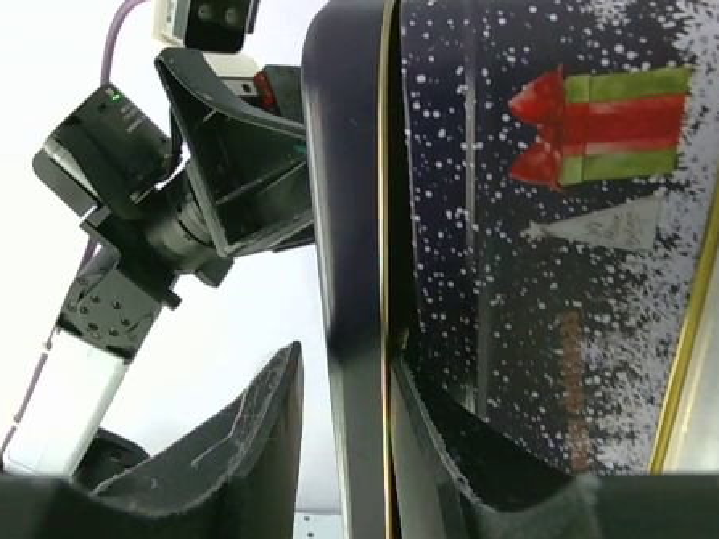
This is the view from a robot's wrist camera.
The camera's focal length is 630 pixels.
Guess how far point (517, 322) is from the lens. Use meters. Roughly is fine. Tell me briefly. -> In this image, the depth of point (517, 322) is roughly 0.13 m.
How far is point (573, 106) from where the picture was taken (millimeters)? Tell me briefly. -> Point (573, 106) is at a depth of 102 mm.
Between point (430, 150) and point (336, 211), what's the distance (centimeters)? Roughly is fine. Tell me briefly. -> A string stretched from point (430, 150) to point (336, 211) would measure 2 cm.
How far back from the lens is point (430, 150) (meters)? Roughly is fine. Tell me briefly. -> Looking through the camera, point (430, 150) is about 0.11 m away.
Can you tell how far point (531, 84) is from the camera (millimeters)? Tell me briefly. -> Point (531, 84) appears at a camera distance of 100 mm.
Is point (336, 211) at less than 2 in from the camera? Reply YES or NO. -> NO
